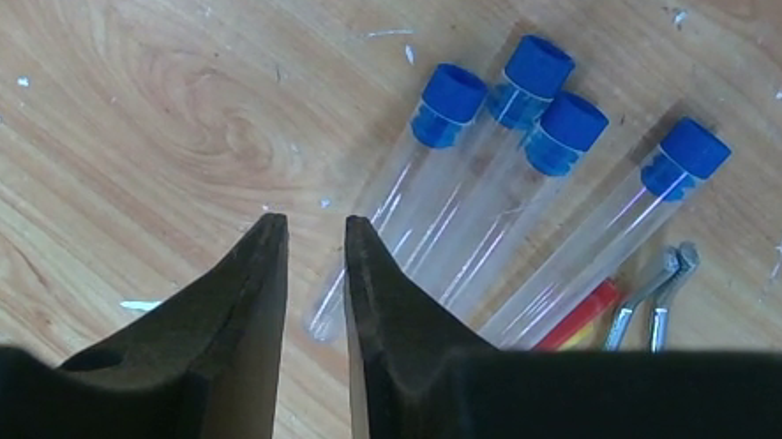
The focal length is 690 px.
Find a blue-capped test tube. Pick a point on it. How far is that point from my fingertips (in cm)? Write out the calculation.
Where the fingertips would meet: at (314, 232), depth ≈ 14.9 cm
Blue-capped test tube: at (689, 156), depth ≈ 14.9 cm
Forward = object depth - fingertip depth = 14.9 - 14.9 = 0.0 cm
Right of the fingertips ≈ 8.2 cm
Down from the fingertips ≈ -1.6 cm
Total distance = sqrt(forward^2 + right^2 + down^2) = sqrt(0.0^2 + 8.2^2 + (-1.6)^2) = 8.4 cm
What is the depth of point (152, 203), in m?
0.186
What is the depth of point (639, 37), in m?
0.150
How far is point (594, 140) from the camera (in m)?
0.151
